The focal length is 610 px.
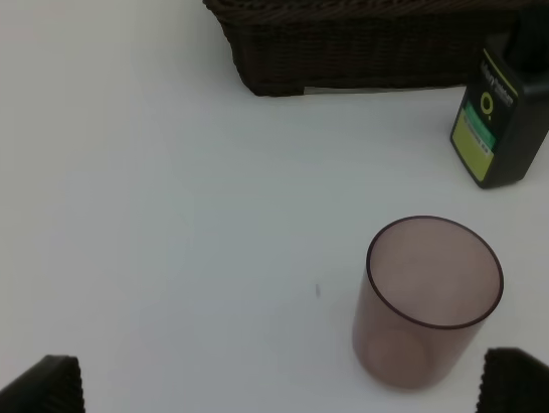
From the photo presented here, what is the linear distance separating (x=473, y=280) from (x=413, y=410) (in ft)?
0.284

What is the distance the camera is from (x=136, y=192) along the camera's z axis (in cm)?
46.4

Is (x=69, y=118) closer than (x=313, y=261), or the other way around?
(x=313, y=261)

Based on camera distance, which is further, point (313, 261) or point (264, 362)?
point (313, 261)

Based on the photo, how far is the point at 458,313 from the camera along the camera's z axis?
355mm

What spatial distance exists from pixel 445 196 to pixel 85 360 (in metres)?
0.284

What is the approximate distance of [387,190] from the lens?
0.474 meters

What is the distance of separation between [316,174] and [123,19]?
0.907ft

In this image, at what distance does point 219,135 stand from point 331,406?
0.799 ft

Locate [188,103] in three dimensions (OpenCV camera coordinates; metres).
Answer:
(-0.075, -0.090, 0.534)

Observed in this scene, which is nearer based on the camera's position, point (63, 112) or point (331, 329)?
point (331, 329)

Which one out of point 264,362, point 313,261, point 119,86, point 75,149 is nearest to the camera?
point 264,362

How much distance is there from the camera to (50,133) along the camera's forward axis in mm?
503

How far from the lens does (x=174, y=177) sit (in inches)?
18.74

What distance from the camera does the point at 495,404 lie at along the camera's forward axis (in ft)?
0.347

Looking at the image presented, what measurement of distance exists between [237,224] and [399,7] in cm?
19.8

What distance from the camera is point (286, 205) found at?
1.511 feet

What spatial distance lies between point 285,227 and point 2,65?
313mm

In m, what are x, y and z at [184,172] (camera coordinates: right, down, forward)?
(-0.071, -0.027, 0.479)

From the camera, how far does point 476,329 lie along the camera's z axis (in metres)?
0.306

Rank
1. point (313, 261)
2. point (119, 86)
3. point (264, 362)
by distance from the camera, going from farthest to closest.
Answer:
point (119, 86) → point (313, 261) → point (264, 362)

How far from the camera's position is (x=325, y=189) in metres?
0.473

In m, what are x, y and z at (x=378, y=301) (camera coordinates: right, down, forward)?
(0.053, 0.048, 0.312)
